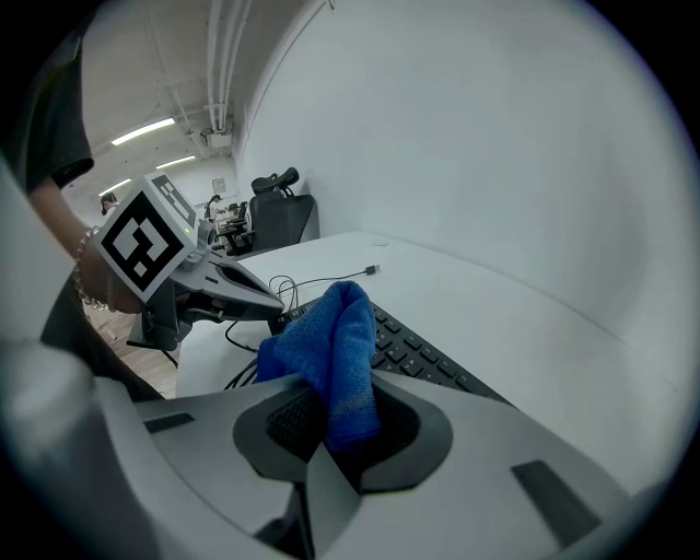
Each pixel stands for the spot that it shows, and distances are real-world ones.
Query: Please compute the straight-line distance between the spot at <361, 142> and the spot at <268, 190>. Round it.
Result: They're about 73 centimeters apart.
Query: Please compute the straight-line distance between the spot at <247, 281> and the spot at <296, 424>. Round it.
Result: They're about 17 centimeters apart.
Query: Please compute the straight-line distance between the spot at <422, 301> and the blue cloth at <327, 350>. Round it.
Result: They're about 21 centimeters apart.
Query: Please compute the straight-line distance between the spot at <331, 306> and the spot at <462, 358>. Round it.
Result: They're about 17 centimeters apart.
Query: Tell me whether the spot at <462, 358> is closer to the camera than the blue cloth at <327, 350>. Answer yes or no.
Result: No.
Query: Give the depth of the spot at <296, 424> relative to the camera. Round it.
Result: Around 7 centimeters.
Query: Which of the two, the spot at <361, 142> or the spot at <422, 301>, is further from the camera?
Result: That's the spot at <361, 142>.
